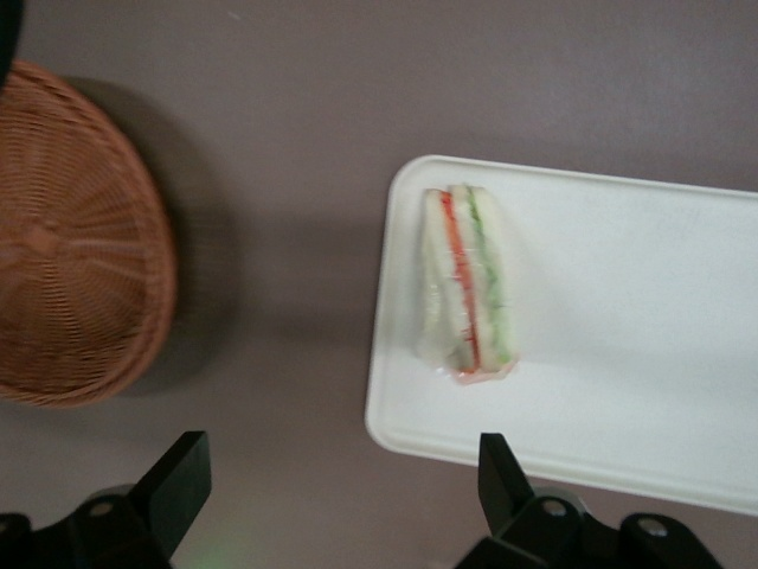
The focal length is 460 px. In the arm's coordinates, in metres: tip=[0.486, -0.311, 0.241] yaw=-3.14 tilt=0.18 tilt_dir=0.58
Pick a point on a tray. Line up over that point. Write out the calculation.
Tray: at (616, 307)
Going straight down, the gripper lands at: (407, 281)
Gap right in the picture: about 0.169 m
Gap up in the picture: about -0.018 m
Picture right, in the arm's axes = (cos(yaw), sin(yaw)) = (cos(-3.14), sin(-3.14)) = (-1.000, -0.002)
Picture up, in the arm's axes = (-sin(yaw), cos(yaw)) = (0.002, -1.000)
Move = gap right * picture right + gap up * picture up = 0.169 * (-1.000, -0.002) + (-0.018) * (0.002, -1.000) = (-0.169, 0.018) m
New position = tip + move = (0.486, -0.311) + (-0.169, 0.018) = (0.317, -0.293) m
Length of the move = sqrt((-0.169)^2 + 0.018^2) = 0.170 m
Already lined up (within 0.02 m)? 0.170 >= 0.02, so no
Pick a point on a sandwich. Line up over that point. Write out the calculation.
Sandwich: at (466, 285)
Going straight down, the gripper lands at: (407, 281)
Gap right in the picture: about 0.048 m
Gap up in the picture: about -0.001 m
Picture right, in the arm's axes = (cos(yaw), sin(yaw)) = (cos(-3.14), sin(-3.14)) = (-1.000, -0.002)
Picture up, in the arm's axes = (-sin(yaw), cos(yaw)) = (0.002, -1.000)
Move = gap right * picture right + gap up * picture up = 0.048 * (-1.000, -0.002) + (-0.001) * (0.002, -1.000) = (-0.048, 0.001) m
New position = tip + move = (0.486, -0.311) + (-0.048, 0.001) = (0.438, -0.310) m
Length of the move = sqrt((-0.048)^2 + 0.001^2) = 0.048 m
Already lined up (within 0.02 m)? 0.048 >= 0.02, so no
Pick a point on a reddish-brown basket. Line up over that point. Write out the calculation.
Reddish-brown basket: at (71, 249)
Going straight down, the gripper lands at: (407, 281)
Gap right in the picture: about -0.299 m
Gap up in the picture: about 0.024 m
Picture right, in the arm's axes = (cos(yaw), sin(yaw)) = (cos(-3.14), sin(-3.14)) = (-1.000, -0.002)
Picture up, in the arm's axes = (-sin(yaw), cos(yaw)) = (0.002, -1.000)
Move = gap right * picture right + gap up * picture up = -0.299 * (-1.000, -0.002) + 0.024 * (0.002, -1.000) = (0.299, -0.023) m
New position = tip + move = (0.486, -0.311) + (0.299, -0.023) = (0.785, -0.334) m
Length of the move = sqrt(0.299^2 + (-0.023)^2) = 0.300 m
Already lined up (within 0.02 m)? 0.300 >= 0.02, so no
